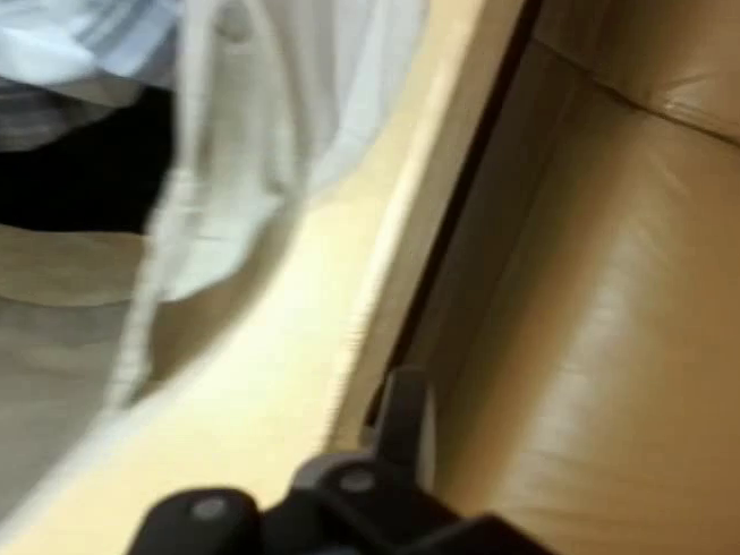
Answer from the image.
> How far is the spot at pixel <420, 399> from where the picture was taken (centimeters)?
14.4 cm
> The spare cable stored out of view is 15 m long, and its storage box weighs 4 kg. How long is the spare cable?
15 m
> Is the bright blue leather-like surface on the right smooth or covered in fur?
The leather-like surface on the right is tan brown rather than bright blue, and it looks smooth with a few creases.
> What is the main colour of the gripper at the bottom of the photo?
The gripper is mostly black.
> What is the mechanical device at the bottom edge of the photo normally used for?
Grasping and holding things
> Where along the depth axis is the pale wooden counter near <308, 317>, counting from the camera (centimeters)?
73.4 cm
